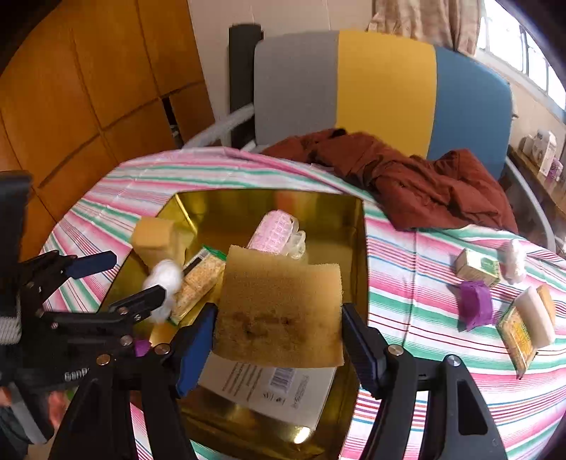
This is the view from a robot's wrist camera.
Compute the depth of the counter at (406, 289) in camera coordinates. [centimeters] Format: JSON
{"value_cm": 22}

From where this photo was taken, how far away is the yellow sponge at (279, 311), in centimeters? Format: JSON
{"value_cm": 10}

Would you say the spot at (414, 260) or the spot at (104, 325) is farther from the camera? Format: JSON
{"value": "spot at (414, 260)"}

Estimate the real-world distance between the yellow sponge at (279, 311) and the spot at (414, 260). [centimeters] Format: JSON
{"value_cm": 22}

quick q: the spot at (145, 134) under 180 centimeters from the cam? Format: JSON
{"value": true}

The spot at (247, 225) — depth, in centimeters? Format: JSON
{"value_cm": 31}

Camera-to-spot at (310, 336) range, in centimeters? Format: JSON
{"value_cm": 10}

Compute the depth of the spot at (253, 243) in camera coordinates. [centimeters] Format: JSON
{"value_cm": 25}

